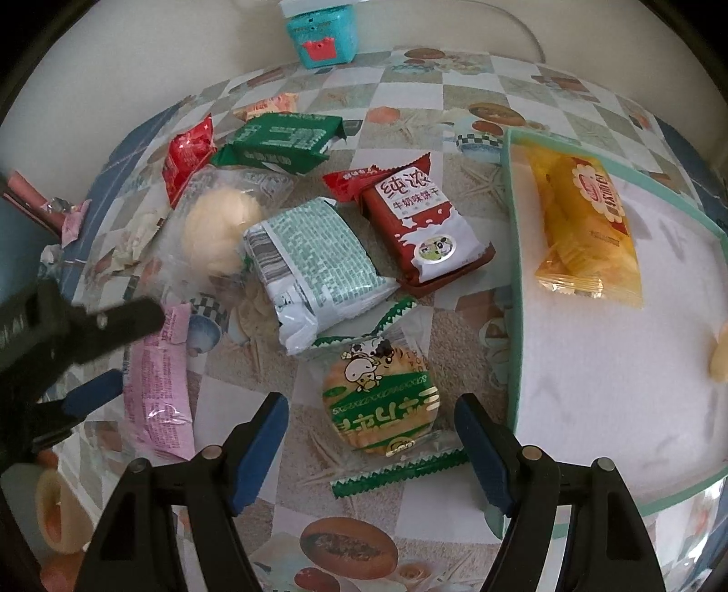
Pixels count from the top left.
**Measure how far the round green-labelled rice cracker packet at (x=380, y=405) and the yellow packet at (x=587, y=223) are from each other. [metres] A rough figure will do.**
0.13 m.

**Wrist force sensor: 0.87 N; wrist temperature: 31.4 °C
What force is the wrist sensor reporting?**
The wrist force sensor reports 0.87 N.

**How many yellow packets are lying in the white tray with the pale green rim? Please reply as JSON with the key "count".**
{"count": 1}

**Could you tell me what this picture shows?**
A gripper with dark fingers reaches over a table with a patterned cloth, where assorted wrapped snacks lie beside a white tray with a pale green rim.

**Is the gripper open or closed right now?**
The gripper is open.

